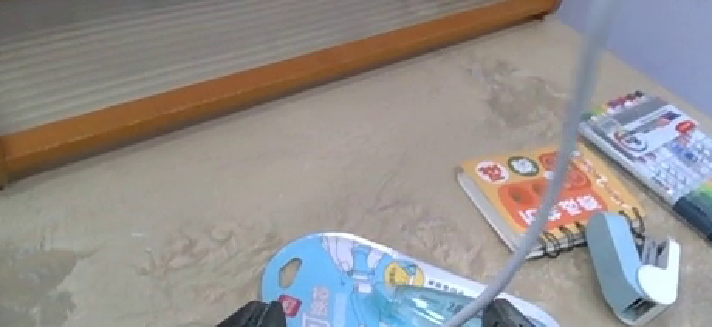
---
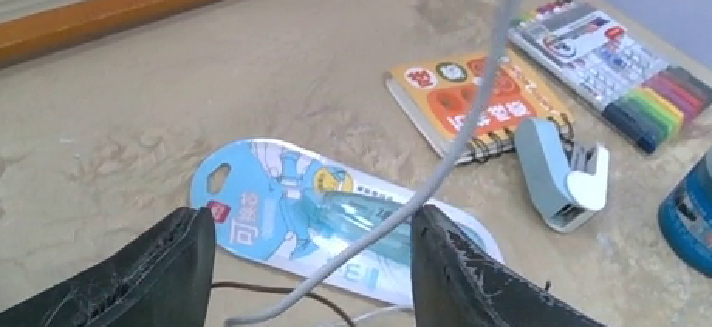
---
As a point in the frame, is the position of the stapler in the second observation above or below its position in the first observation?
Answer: above
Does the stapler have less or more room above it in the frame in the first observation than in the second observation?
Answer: more
